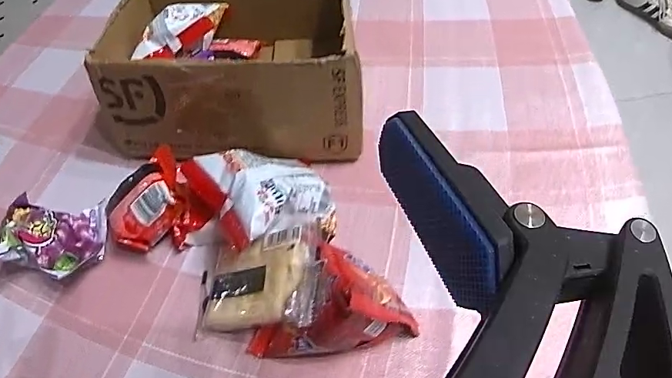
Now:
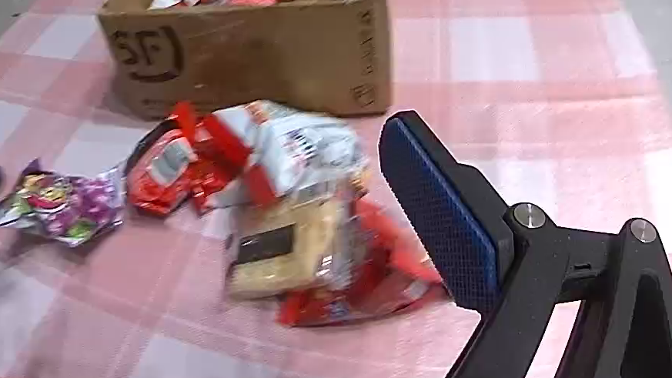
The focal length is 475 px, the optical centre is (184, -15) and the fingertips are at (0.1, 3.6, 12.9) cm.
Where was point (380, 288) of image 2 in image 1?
[341, 327]
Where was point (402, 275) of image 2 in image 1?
[362, 316]
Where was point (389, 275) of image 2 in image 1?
[349, 316]
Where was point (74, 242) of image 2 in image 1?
[59, 275]
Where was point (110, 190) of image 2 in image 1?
[93, 226]
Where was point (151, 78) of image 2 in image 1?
[134, 122]
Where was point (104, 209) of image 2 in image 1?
[88, 243]
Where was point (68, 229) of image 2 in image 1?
[54, 263]
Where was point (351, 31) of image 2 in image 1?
[324, 87]
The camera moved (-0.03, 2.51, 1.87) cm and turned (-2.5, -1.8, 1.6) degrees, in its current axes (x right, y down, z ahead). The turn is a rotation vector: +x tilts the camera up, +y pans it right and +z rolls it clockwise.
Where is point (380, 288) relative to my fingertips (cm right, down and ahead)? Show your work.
In image 1: (341, 327)
Lens distortion: noticeable, but triangulation still works here
Without the rotation = (341, 327) rotated by (2.5, 1.8, -1.6) degrees = (362, 295)
Shift in x = 362 − 380 = -18 px
Pixels from centre = 362 − 184 = 178 px
Depth = (focal length × move right − pixels from centre × move ahead) / shift = (475 × (-0.03) − 178 × 1.87) / (-18) = (-14.25 − 332.86) / (-18) = -347.11 / (-18) = 19.3 cm
Right of the camera ≈ 10.2 cm
Down from the camera ≈ 15.7 cm
From the fingertips = (right, down, depth) − fingertips = (10.2, 15.7, 19.3) − (0.1, 3.6, 12.9) = (10.1, 12.1, 6.4) cm
Would closing now pinch that exact spot? no
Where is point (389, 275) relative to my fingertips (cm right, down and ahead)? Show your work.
In image 1: (349, 316)
Lens distortion: noticeable, but triangulation still works here
Without the rotation = (349, 316) rotated by (2.5, 1.8, -1.6) degrees = (370, 285)
Shift in x = 370 − 389 = -19 px
Pixels from centre = 370 − 184 = 186 px
Depth = (focal length × move right − pixels from centre × move ahead) / shift = (475 × (-0.03) − 186 × 1.87) / (-19) = (-14.25 − 347.82) / (-19) = -362.07 / (-19) = 19.1 cm
Right of the camera ≈ 10.4 cm
Down from the camera ≈ 14.7 cm
From the fingertips = (right, down, depth) − fingertips = (10.4, 14.7, 19.1) − (0.1, 3.6, 12.9) = (10.3, 11.1, 6.2) cm
Would closing now pinch that exact spot? no
